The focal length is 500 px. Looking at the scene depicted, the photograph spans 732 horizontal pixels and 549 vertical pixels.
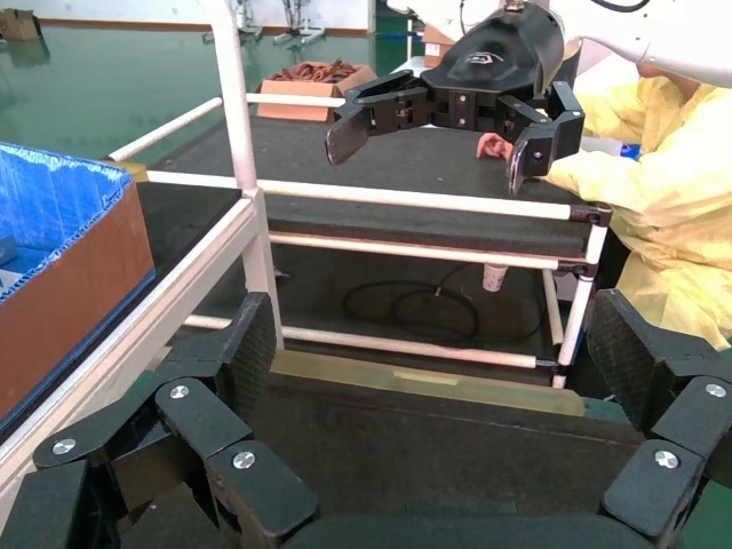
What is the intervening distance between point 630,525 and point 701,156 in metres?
1.005

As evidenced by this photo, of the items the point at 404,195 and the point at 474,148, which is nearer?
the point at 404,195

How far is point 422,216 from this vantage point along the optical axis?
1.049m

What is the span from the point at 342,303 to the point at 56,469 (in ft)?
4.460

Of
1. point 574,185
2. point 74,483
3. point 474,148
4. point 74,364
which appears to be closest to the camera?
point 74,483

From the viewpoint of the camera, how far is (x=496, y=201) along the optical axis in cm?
96.1

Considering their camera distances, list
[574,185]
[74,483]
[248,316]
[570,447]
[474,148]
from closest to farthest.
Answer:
1. [74,483]
2. [248,316]
3. [570,447]
4. [574,185]
5. [474,148]

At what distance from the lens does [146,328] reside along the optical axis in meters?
0.423

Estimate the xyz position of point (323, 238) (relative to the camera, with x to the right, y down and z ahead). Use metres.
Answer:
(-0.087, -0.075, 1.045)

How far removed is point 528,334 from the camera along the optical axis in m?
1.331

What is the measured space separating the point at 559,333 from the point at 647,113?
612 mm

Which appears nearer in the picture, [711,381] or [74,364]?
[711,381]

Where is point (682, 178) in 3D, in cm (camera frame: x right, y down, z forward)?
(57.4, -17.4, 86.1)

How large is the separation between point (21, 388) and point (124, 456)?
0.274 metres

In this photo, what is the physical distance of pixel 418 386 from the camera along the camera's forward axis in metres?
0.605

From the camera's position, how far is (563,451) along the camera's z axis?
1.697 ft

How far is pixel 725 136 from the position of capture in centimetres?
84.9

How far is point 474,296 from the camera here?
1.471 meters

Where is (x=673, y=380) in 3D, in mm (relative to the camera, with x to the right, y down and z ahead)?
(69, 24, 107)

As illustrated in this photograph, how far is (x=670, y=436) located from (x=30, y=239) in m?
0.507

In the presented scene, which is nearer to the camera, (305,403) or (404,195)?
(305,403)

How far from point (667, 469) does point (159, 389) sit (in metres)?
0.098

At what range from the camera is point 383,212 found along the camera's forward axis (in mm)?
1069
